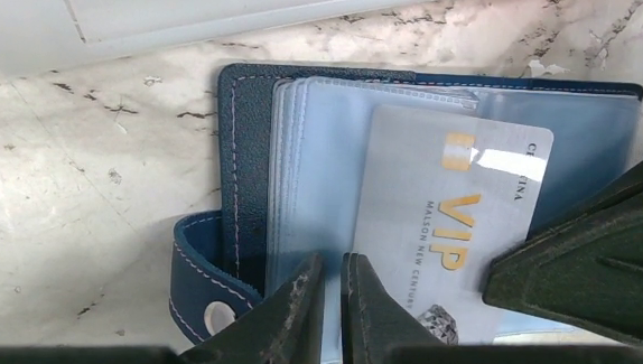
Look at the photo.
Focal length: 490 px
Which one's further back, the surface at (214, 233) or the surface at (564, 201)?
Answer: The surface at (564, 201).
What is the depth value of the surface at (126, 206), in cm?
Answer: 13.3 cm.
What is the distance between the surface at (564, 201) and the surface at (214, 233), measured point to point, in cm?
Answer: 12.8 cm.
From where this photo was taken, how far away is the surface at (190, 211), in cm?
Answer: 14.0 cm.
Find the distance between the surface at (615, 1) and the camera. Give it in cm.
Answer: 18.0 cm.
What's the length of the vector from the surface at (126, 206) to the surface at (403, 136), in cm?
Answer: 8.1 cm.
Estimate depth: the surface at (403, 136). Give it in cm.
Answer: 14.6 cm.
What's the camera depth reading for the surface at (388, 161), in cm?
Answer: 14.7 cm.
